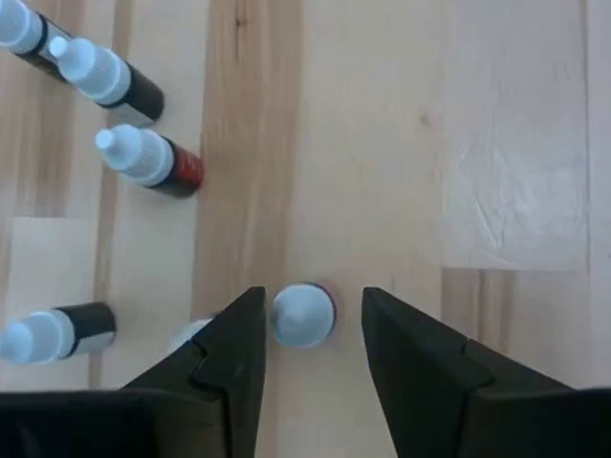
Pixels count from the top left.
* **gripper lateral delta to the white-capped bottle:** 0.3 centimeters to the left.
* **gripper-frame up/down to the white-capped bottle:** 0.7 centimeters down.
